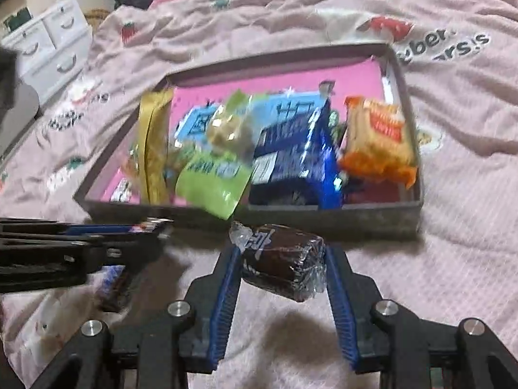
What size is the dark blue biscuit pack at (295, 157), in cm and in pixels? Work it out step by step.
Physical span ≈ 5.9 cm
Edges: (295, 115), (295, 204)
Apparent span = 204 - 115 = 89 px
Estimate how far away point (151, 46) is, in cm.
57.5
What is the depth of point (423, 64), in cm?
28.0
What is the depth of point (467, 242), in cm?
15.2
